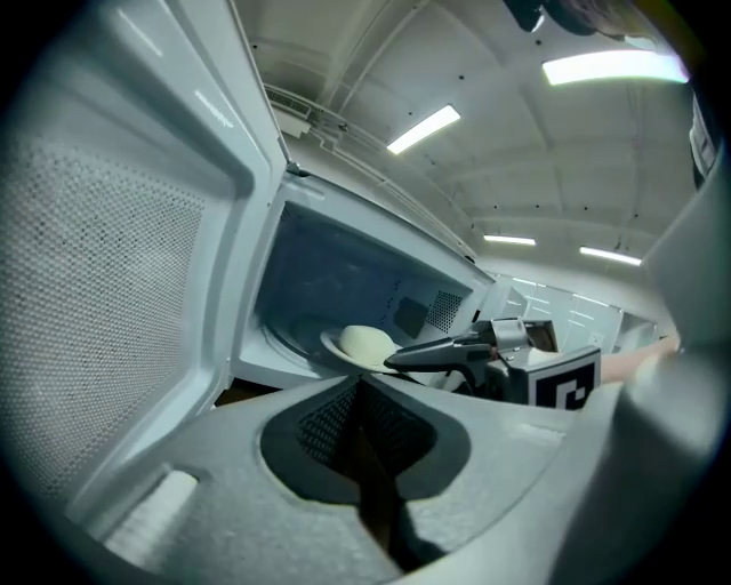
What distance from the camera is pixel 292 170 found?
137mm

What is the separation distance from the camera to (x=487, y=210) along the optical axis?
368.4 cm

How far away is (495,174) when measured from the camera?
2528mm

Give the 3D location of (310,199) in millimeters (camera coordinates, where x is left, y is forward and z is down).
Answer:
(53, 151, -89)

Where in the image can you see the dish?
(332, 343)

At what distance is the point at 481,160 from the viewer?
2.392 meters

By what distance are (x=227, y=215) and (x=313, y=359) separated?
20.1 centimetres

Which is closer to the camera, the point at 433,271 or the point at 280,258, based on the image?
the point at 433,271

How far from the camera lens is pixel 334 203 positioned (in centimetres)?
15.9

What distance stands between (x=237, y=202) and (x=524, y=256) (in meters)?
5.734

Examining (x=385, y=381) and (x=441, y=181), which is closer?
(x=385, y=381)

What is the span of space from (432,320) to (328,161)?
371.5 cm

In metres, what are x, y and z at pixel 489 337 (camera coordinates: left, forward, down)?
(-0.128, 0.151, 0.047)

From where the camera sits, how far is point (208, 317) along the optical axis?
0.331 ft

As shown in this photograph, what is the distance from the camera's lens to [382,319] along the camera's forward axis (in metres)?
0.485

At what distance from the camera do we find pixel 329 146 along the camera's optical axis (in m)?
2.612

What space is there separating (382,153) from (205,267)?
3910 mm

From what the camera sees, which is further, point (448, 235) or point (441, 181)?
point (448, 235)
